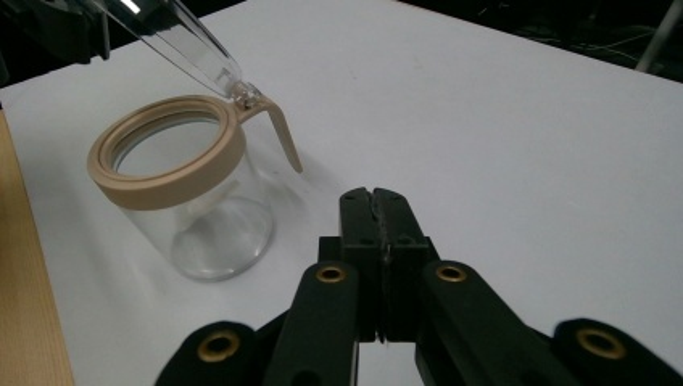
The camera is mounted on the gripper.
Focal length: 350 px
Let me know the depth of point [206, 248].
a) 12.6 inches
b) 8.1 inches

b) 8.1 inches

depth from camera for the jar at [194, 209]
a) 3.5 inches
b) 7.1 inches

b) 7.1 inches

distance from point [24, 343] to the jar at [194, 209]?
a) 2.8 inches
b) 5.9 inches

b) 5.9 inches

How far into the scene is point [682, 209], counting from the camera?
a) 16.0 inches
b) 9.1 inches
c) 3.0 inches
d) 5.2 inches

b) 9.1 inches

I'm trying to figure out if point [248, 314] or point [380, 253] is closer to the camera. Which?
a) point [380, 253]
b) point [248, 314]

a) point [380, 253]

